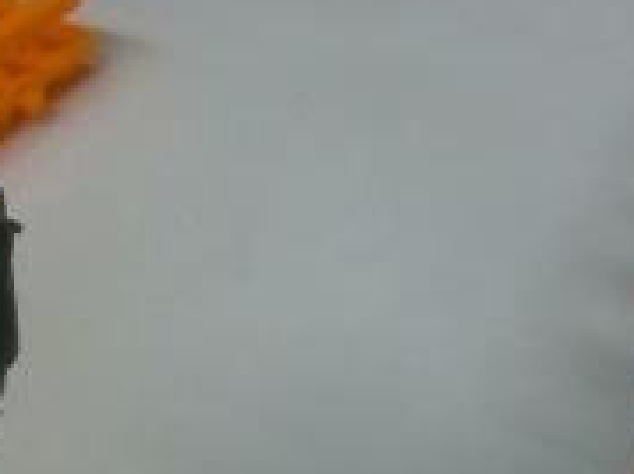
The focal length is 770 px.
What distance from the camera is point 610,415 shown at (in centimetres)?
20.6

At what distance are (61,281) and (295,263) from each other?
87 millimetres

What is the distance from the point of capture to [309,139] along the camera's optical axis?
12.32 inches

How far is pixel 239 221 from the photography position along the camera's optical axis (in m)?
0.286

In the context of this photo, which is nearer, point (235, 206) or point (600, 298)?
point (600, 298)

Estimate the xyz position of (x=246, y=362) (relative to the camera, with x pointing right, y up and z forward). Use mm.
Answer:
(-22, -38, 240)

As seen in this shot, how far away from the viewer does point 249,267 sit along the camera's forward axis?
26.8cm

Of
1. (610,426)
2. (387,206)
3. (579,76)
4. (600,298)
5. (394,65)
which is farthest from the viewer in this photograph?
(394,65)

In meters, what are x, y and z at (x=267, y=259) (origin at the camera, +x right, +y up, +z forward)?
(-0.017, -0.008, 0.269)

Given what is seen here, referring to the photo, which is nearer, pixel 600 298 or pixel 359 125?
pixel 600 298

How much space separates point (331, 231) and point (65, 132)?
0.491 feet

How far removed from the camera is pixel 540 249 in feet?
0.819

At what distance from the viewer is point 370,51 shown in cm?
35.1

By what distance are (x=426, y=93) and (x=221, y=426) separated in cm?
16.5

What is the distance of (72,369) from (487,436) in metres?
0.131

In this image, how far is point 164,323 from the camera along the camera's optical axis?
25.6 cm

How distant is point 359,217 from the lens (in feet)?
0.903

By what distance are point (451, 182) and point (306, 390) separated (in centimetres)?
9.7

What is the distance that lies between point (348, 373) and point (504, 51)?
173 millimetres

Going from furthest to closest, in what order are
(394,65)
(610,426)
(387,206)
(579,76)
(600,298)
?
(394,65), (579,76), (387,206), (600,298), (610,426)

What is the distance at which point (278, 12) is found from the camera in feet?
1.289

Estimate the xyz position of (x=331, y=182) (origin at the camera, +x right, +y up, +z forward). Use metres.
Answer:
(0.005, 0.021, 0.292)

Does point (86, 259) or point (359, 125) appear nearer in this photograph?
point (86, 259)
